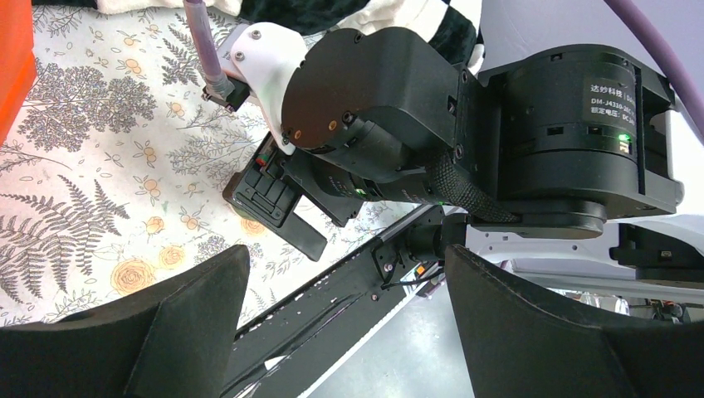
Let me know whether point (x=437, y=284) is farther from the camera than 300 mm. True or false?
True.
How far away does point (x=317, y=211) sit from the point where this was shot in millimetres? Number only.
522
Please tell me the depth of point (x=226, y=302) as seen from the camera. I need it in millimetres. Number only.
121
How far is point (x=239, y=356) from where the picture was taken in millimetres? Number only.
432
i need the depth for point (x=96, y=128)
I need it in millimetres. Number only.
358
